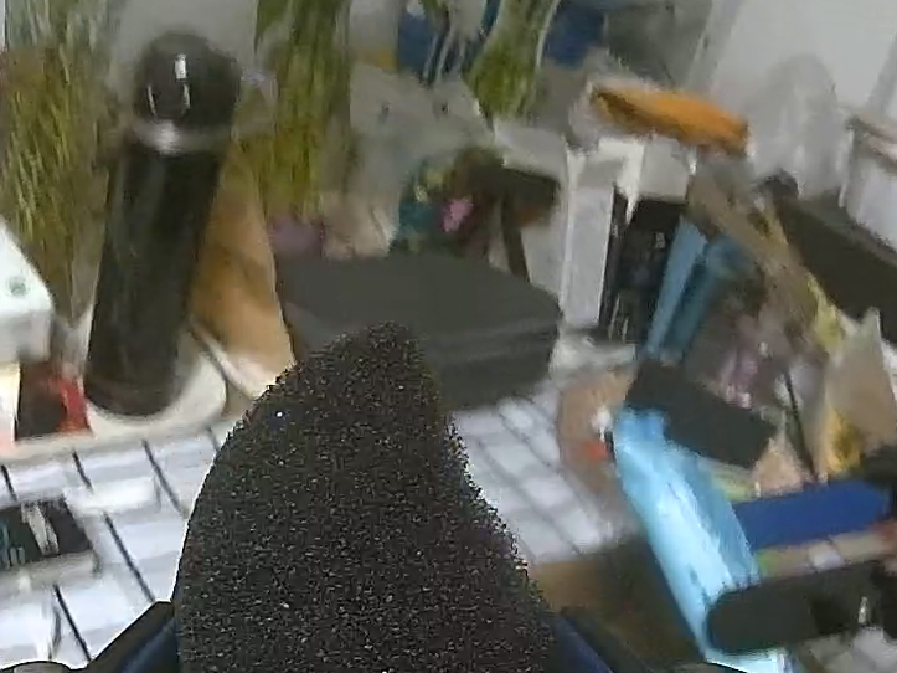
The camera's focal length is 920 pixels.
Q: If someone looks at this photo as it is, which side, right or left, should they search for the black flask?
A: Left
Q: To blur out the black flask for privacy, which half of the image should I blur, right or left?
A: Left
